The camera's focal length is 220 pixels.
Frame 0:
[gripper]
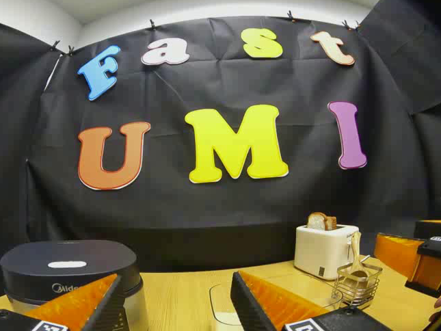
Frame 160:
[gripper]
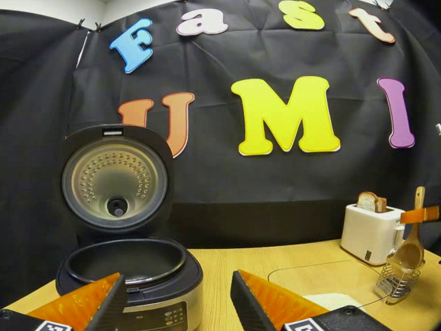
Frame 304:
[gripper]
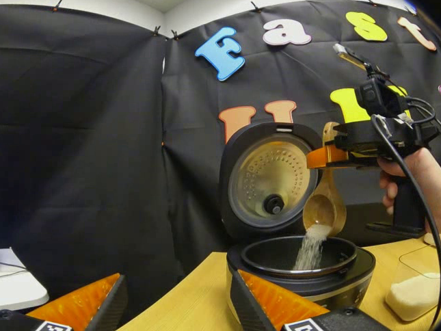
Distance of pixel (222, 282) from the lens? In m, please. About 0.487 metres
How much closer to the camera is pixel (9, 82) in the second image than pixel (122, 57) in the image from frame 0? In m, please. 0.337 metres
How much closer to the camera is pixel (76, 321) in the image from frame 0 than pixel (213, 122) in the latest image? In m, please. 0.851 metres
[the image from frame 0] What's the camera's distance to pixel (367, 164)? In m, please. About 0.712 metres
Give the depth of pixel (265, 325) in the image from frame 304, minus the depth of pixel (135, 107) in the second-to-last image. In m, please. -0.720 metres
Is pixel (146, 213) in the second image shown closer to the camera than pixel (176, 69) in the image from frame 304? Yes
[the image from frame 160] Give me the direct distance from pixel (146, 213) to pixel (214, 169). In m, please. About 0.329 metres
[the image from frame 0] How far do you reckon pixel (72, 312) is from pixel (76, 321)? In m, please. About 0.009 metres
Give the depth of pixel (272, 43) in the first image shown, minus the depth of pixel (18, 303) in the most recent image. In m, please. 0.637 metres
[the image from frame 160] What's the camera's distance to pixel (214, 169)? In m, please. About 0.700 metres
